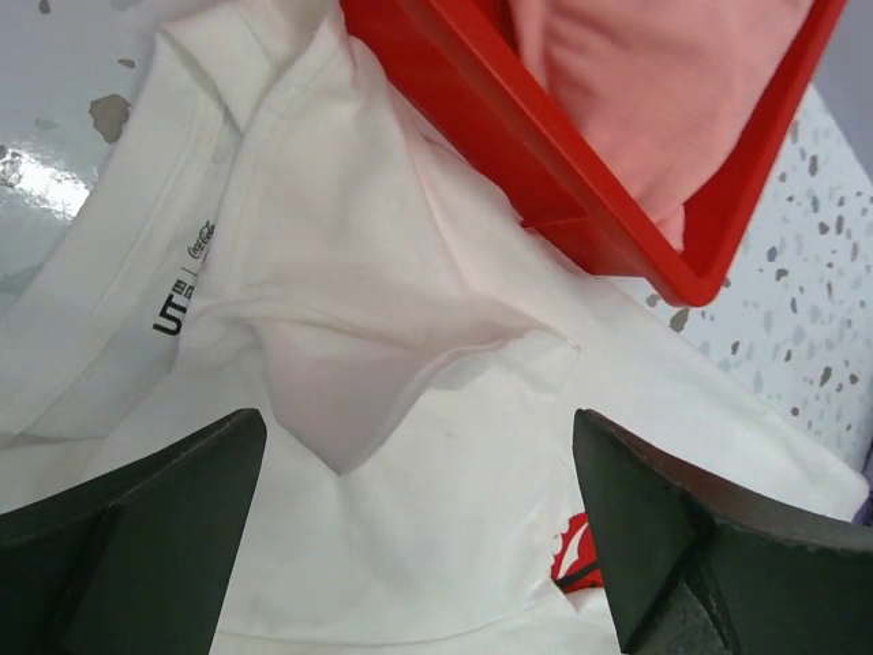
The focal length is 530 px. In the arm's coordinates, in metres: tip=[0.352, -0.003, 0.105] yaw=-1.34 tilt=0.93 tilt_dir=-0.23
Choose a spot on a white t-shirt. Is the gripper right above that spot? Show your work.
White t-shirt: pixel (368, 265)
Spot straight below the gripper: (385, 408)
Error right in the picture ≈ 0.026 m (measured parallel to the ground, though from here the point appears left of the landing spot)
Error up in the picture ≈ 0.050 m
Picture right, in the arm's axes = (cos(yaw), sin(yaw)) = (cos(-1.34), sin(-1.34)) = (0.229, -0.973)
Picture up, in the arm's axes = (-sin(yaw), cos(yaw)) = (0.973, 0.229)
Move = error right · picture right + error up · picture up = 0.026 · (0.229, -0.973) + 0.050 · (0.973, 0.229) = (0.055, -0.014) m
New position = tip + move = (0.352, -0.003) + (0.055, -0.014) = (0.407, -0.017) m
Distance to move = √(0.055² + (-0.014)²) = 0.057 m
Lined up (within 0.02 m)? 0.057 ≥ 0.02, so no
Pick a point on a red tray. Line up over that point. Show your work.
Red tray: pixel (446, 51)
Spot straight below the gripper: (385, 408)
Error right in the picture ≈ 0.025 m
Error up in the picture ≈ 0.118 m
Picture right, in the arm's axes = (cos(yaw), sin(yaw)) = (cos(-1.34), sin(-1.34)) = (0.229, -0.973)
Picture up, in the arm's axes = (-sin(yaw), cos(yaw)) = (0.973, 0.229)
Move = error right · picture right + error up · picture up = 0.025 · (0.229, -0.973) + 0.118 · (0.973, 0.229) = (0.121, 0.003) m
New position = tip + move = (0.352, -0.003) + (0.121, 0.003) = (0.473, 0.000) m
Distance to move = √(0.121² + 0.003²) = 0.121 m
Lined up before moving (within 0.02 m)? 0.121 ≥ 0.02, so no
